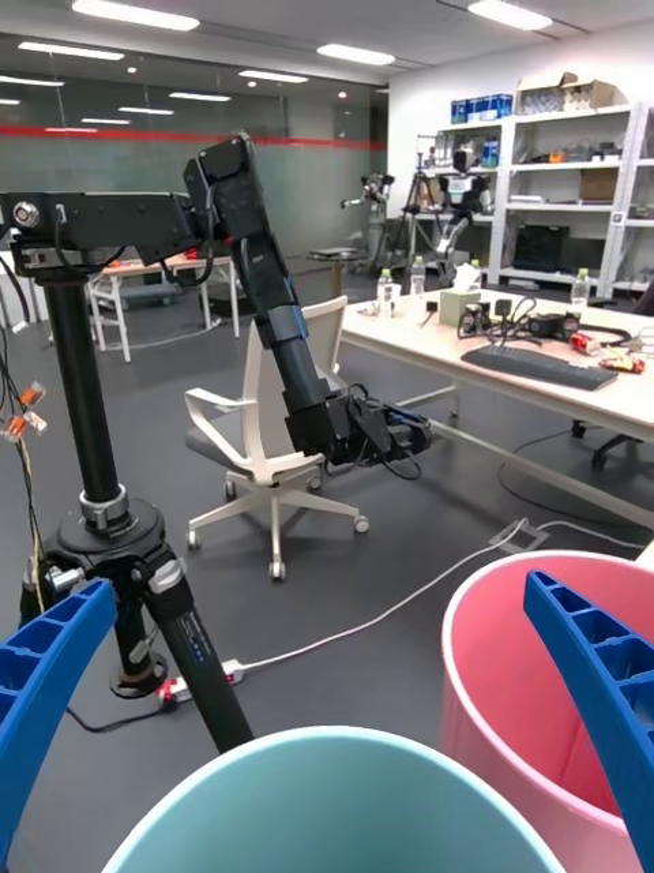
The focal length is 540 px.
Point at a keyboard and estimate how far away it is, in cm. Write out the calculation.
Position in the image: (500, 359)
Edge pixels: (469, 351), (611, 381)
Apparent size = √((611 − 469)² + (381 − 351)²) = 145 px
Actual size ≈ 43.0 cm
Depth = focal length × actual size ÷ apparent size = 540 × 43.0 ÷ 145 = 160.1 cm
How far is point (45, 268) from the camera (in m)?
0.405
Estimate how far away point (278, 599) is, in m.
1.815
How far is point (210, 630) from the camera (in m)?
1.697
